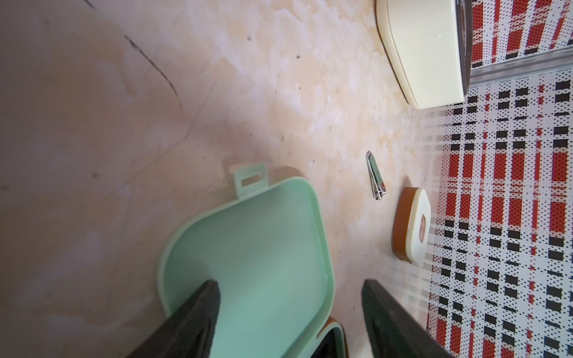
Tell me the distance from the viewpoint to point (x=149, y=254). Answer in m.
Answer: About 0.082 meters.
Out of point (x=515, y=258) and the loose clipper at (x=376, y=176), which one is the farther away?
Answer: Point (x=515, y=258).
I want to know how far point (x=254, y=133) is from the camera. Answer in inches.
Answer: About 4.6 inches.
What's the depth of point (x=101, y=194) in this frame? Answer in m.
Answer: About 0.071 meters.
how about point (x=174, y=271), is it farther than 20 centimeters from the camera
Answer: No.
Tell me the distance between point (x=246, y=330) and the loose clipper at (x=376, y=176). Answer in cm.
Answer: About 19.9 centimeters.
